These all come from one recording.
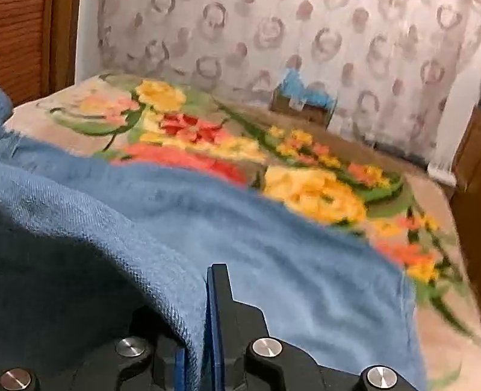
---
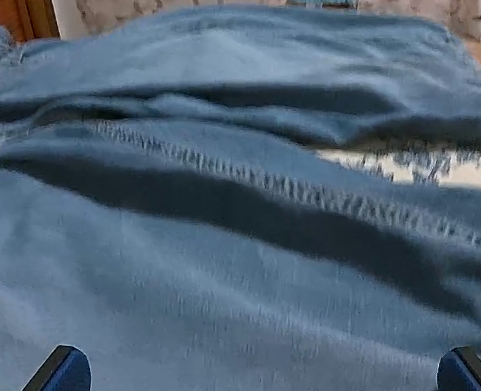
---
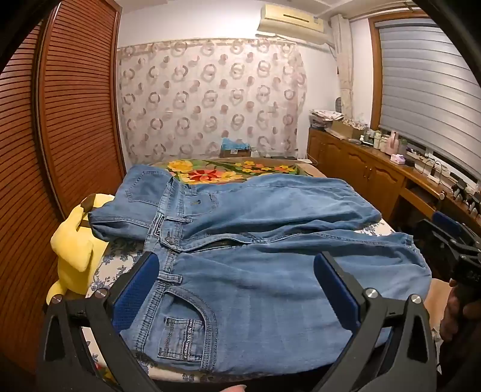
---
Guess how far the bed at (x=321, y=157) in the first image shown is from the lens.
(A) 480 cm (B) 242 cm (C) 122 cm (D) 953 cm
C
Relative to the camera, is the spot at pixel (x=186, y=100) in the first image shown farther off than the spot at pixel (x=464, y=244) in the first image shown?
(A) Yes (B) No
B
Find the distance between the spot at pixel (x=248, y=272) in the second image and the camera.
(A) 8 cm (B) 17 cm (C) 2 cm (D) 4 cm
B
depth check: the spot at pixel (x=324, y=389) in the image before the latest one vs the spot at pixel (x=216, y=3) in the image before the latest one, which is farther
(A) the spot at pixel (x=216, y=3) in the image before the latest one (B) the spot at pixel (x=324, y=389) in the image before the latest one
A
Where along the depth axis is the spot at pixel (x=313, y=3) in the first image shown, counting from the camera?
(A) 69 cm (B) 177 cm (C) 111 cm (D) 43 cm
B
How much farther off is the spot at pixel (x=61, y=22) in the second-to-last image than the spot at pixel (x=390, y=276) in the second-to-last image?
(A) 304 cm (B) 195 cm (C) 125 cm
B
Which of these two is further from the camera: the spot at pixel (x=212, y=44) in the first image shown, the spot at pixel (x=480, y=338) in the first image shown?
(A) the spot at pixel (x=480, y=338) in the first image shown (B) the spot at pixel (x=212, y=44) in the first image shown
B
